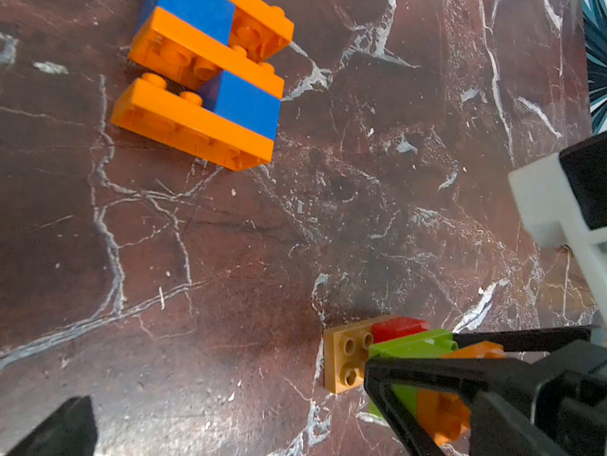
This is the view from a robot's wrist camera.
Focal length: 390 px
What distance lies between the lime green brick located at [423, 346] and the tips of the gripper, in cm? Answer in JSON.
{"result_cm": 14}
